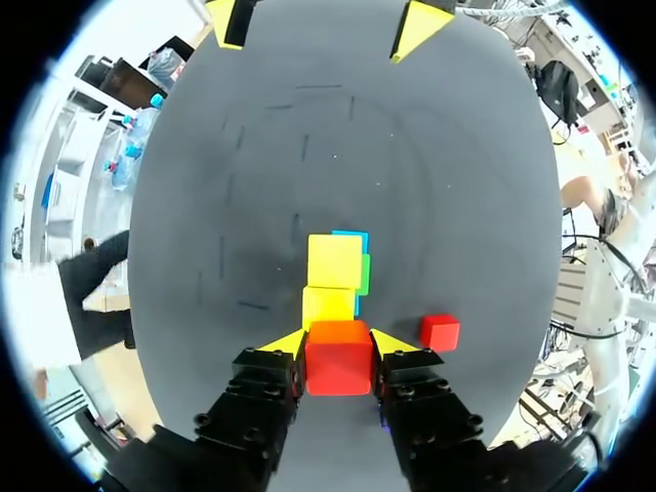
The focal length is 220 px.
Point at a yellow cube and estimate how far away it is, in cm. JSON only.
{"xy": [333, 255], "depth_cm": 12.4}
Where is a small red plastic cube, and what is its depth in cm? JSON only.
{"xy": [441, 328], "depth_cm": 17.7}
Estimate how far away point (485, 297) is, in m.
0.202
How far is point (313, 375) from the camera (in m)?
0.091
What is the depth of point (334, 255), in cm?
12.4
